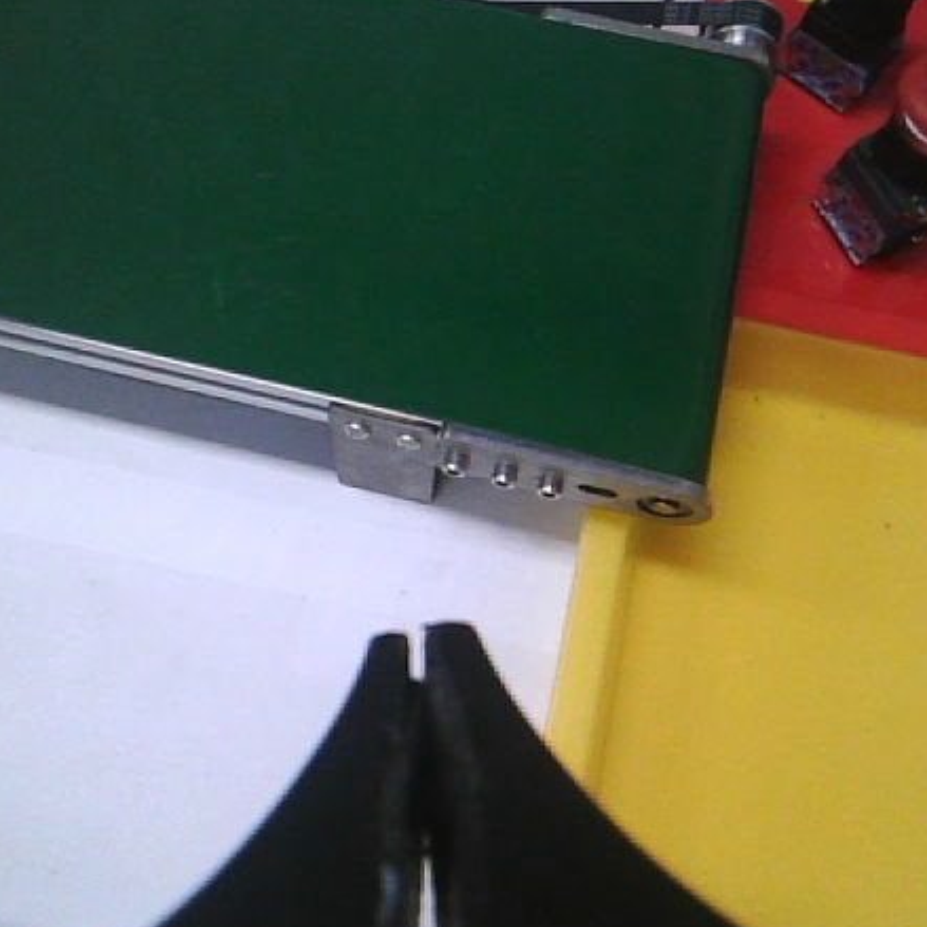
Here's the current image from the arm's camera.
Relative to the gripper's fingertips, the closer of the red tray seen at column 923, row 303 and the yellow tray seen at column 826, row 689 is the yellow tray.
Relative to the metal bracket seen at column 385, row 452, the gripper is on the right.
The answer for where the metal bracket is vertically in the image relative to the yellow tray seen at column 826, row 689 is up.
